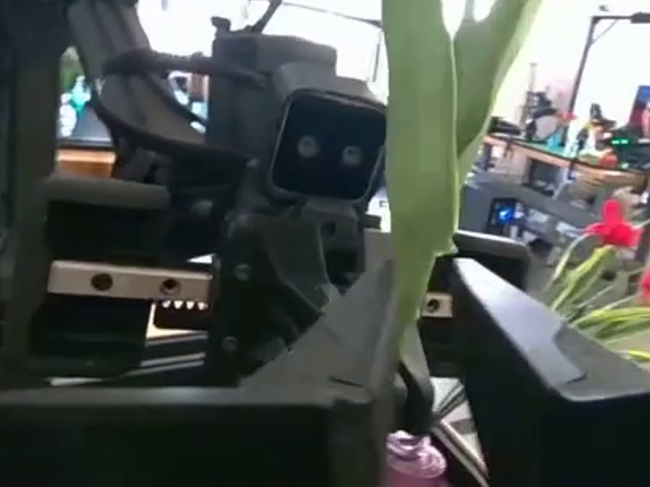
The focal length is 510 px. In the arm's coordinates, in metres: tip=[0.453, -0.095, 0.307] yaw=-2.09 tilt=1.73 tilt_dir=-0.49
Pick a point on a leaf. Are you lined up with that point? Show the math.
Leaf: pixel (423, 187)
Where the gripper would land if lowered vertically: (435, 284)
Offset right in the image ~ -0.007 m
Offset up in the image ~ 0.000 m
Image right, in the arm's axes = (cos(yaw), sin(yaw)) = (cos(-2.09), sin(-2.09)) = (-0.496, -0.868)
Image up, in the arm's axes = (-sin(yaw), cos(yaw)) = (0.868, -0.496)
Move = offset right * image right + offset up * image up = -0.007 * (-0.496, -0.868) + 0.000 * (0.868, -0.496) = (0.003, 0.006) m
New position = tip + move = (0.453, -0.095) + (0.003, 0.006) = (0.456, -0.089) m
Distance to move = sqrt(0.003**2 + 0.006**2) = 0.007 m
Lined up (within 0.02 m)? 0.007 < 0.02, so yes
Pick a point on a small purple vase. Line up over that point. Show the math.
Small purple vase: pixel (415, 460)
Where the gripper would land if lowered vertically: (435, 284)
Offset right in the image ~ 0.053 m, ignoring height (the point only appears left of the landing spot because of the viewpoint)
Offset up in the image ~ 0.249 m, ignoring height (the point only appears below the landing spot because of the viewpoint)
Image right, in the arm's axes = (cos(yaw), sin(yaw)) = (cos(-2.09), sin(-2.09)) = (-0.496, -0.868)
Image up, in the arm's axes = (-sin(yaw), cos(yaw)) = (0.868, -0.496)
Move = offset right * image right + offset up * image up = 0.053 * (-0.496, -0.868) + 0.249 * (0.868, -0.496) = (0.190, -0.170) m
New position = tip + move = (0.453, -0.095) + (0.190, -0.170) = (0.643, -0.265) m
Distance to move = sqrt(0.190**2 + (-0.170)**2) = 0.255 m
Lined up to begin with (within 0.02 m)? 0.255 >= 0.02, so no
